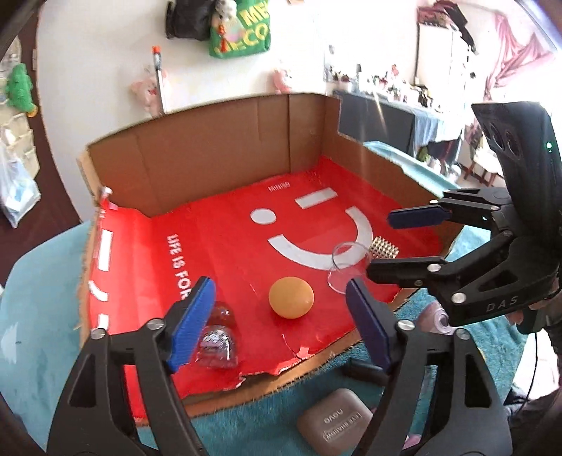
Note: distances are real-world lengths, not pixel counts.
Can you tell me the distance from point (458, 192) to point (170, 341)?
0.238 metres

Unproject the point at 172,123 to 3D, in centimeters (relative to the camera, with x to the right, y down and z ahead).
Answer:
(-12.9, -12.2, 22.0)

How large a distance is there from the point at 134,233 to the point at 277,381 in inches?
8.90

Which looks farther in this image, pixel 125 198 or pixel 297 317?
pixel 125 198

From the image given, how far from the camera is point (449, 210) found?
0.466 feet

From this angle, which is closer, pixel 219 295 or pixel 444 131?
pixel 219 295

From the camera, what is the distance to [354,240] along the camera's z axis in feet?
0.810

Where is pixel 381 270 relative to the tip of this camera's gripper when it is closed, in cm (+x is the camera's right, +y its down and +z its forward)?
(7.0, -0.3, 0.2)

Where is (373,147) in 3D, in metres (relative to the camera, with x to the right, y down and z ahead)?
(0.241, -0.195, 0.491)

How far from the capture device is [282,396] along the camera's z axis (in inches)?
4.94

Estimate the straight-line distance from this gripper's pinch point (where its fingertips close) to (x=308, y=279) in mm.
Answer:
84

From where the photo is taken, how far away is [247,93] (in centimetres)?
107.4

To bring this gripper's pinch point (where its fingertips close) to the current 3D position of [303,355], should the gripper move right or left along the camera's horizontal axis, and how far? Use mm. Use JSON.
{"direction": "right", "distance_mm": 19}

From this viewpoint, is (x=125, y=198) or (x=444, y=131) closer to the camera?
(x=125, y=198)

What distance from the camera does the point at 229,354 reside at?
13.3 centimetres

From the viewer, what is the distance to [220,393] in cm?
11.6

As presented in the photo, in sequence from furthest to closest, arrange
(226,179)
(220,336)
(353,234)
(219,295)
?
(226,179) → (353,234) → (219,295) → (220,336)

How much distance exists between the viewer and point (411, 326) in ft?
0.212

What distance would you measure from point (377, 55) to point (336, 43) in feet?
1.570

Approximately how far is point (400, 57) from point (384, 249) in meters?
2.247

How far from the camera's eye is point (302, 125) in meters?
0.310

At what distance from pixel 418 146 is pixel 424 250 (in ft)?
3.834

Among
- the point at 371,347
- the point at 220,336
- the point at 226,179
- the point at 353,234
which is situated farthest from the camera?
the point at 226,179

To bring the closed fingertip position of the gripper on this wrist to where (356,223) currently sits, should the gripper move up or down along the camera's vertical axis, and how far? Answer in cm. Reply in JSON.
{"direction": "up", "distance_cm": 3.6}

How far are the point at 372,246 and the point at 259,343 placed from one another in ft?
0.483

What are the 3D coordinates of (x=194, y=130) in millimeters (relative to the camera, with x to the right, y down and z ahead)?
(-106, -118, 241)

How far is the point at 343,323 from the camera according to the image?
0.553ft
